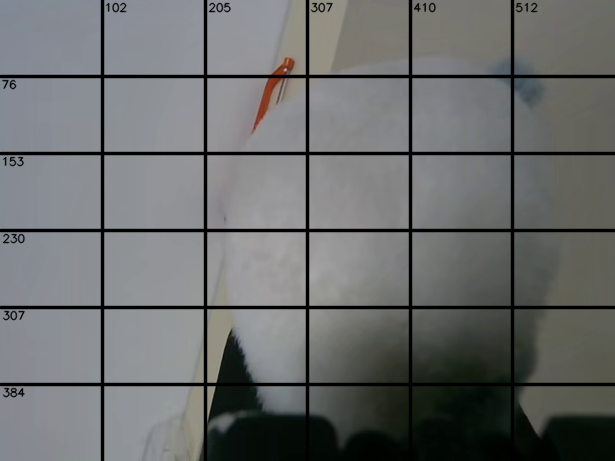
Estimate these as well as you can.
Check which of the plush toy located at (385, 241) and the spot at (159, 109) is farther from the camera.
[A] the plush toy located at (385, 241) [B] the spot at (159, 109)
[B]

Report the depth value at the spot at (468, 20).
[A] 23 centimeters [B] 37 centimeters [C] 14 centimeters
[A]

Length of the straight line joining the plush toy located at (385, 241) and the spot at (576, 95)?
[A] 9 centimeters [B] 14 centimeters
[B]

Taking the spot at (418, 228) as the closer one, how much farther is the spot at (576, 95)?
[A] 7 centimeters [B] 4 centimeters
[A]

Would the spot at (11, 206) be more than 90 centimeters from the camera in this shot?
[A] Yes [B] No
[B]

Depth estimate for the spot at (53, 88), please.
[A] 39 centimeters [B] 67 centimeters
[A]

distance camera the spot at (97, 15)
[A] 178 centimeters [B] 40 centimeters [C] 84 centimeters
[B]

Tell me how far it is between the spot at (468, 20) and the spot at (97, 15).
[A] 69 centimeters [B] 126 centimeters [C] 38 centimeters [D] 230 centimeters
[C]

